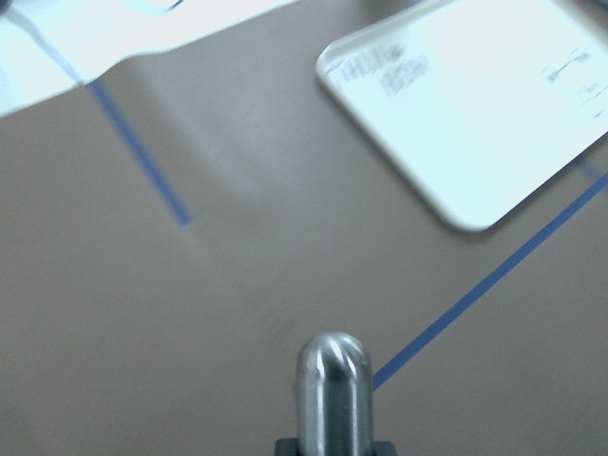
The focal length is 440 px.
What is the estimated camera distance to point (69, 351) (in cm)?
30.0

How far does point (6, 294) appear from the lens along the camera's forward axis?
0.309m

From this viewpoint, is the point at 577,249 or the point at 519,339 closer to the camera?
the point at 519,339

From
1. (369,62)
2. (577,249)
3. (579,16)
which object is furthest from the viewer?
(579,16)

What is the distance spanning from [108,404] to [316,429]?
0.218 metres

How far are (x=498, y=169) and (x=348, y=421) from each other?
1.092 ft

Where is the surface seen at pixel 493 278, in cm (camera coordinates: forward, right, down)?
(35.6, 15.2, 3.9)

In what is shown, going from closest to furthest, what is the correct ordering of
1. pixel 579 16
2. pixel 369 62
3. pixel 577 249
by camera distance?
1. pixel 577 249
2. pixel 369 62
3. pixel 579 16

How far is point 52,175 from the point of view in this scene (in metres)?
0.346

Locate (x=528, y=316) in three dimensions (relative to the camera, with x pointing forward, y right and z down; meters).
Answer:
(0.347, 0.176, 0.068)

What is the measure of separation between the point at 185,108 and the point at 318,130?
0.117 metres

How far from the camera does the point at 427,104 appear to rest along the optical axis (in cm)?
41.4

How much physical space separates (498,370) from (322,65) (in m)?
0.303

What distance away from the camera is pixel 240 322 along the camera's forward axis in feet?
1.050

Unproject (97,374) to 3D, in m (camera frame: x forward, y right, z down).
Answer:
(0.296, -0.139, 0.097)

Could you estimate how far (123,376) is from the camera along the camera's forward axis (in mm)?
298

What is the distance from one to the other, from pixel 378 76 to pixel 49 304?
337mm

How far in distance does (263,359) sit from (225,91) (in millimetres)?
234

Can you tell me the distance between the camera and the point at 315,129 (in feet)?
1.280

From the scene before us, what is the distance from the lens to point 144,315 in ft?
1.031

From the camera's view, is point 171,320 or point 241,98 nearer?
point 171,320

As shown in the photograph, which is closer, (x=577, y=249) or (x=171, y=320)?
(x=171, y=320)

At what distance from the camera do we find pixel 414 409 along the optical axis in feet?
1.021
